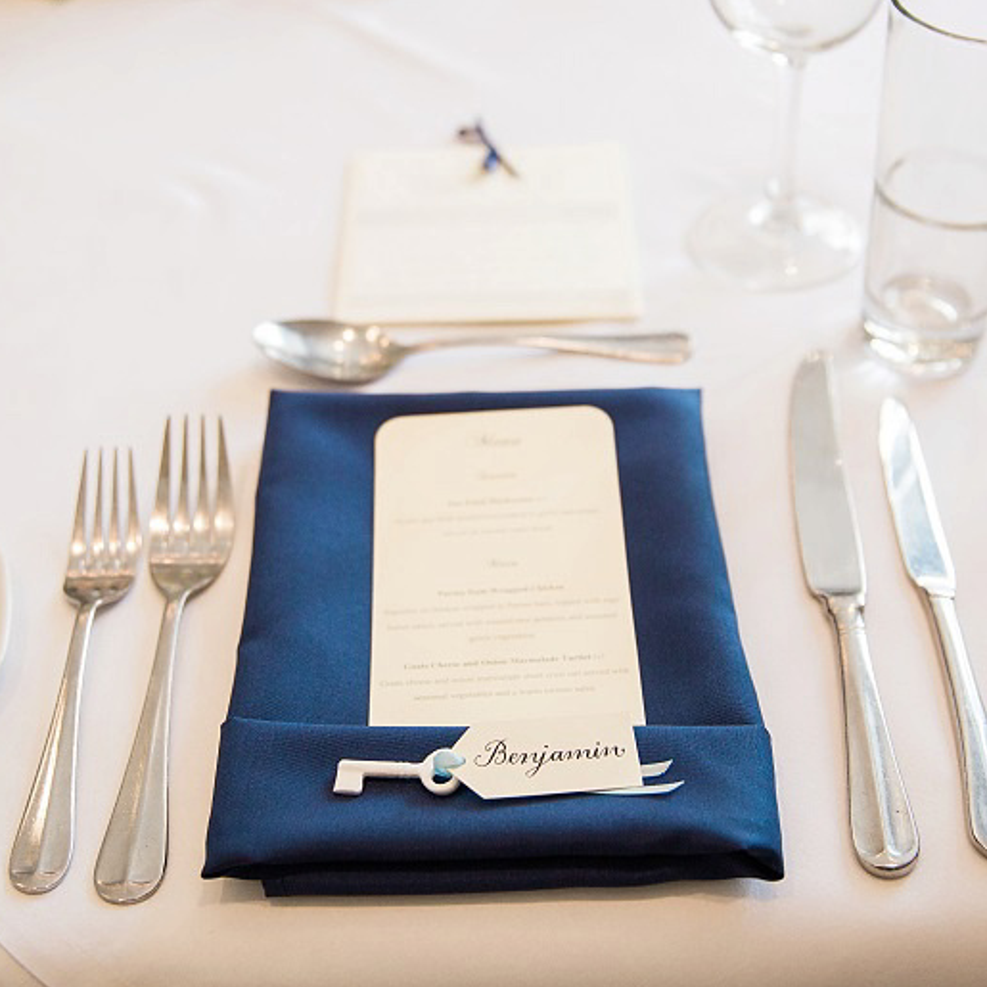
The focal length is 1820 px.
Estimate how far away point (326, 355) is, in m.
0.779
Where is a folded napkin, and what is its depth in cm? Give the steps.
Location: (468, 826)
Edge pixels: (238, 665), (756, 706)
Size in pixels = √((756 − 238)² + (706 − 665)²) = 520 px
Physical size ≈ 17.7 cm
Depth = focal length × physical size ÷ size in pixels = 1820 × 17.7 ÷ 520 = 62.0 cm
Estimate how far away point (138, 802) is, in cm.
61.6
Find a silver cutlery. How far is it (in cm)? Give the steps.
Location: (848, 616)
Edge pixels: (802, 363), (890, 876)
Size in pixels = √((890 − 802)² + (876 − 363)²) = 520 px
Physical size ≈ 19.1 cm
Depth = focal length × physical size ÷ size in pixels = 1820 × 19.1 ÷ 520 = 66.8 cm
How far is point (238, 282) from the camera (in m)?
0.835
